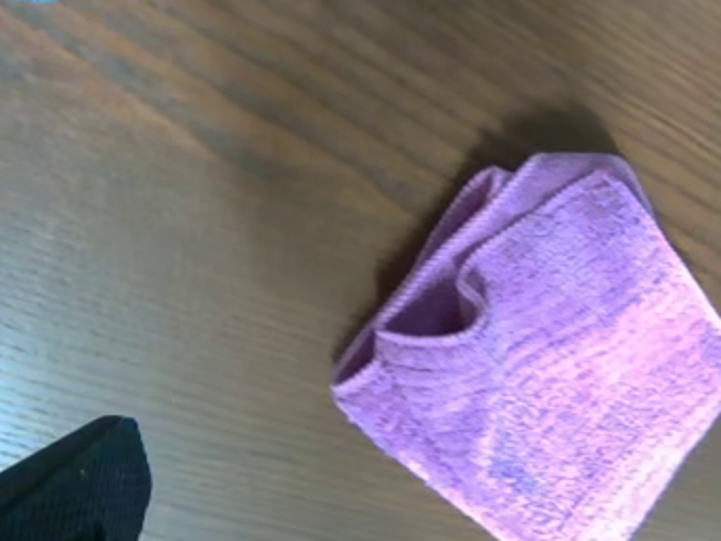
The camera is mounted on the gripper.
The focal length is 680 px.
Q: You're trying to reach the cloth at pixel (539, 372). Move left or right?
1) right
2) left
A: 1) right
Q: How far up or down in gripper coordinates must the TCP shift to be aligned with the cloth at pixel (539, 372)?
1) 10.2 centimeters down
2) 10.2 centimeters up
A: 1) 10.2 centimeters down
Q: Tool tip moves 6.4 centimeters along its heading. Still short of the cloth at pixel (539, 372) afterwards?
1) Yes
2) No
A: 1) Yes
